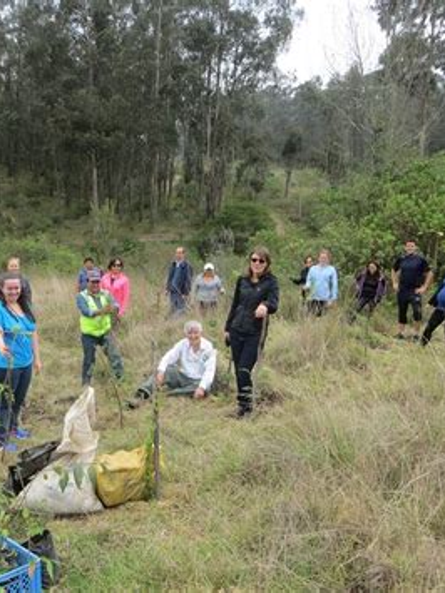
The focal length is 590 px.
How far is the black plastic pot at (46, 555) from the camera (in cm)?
299.8
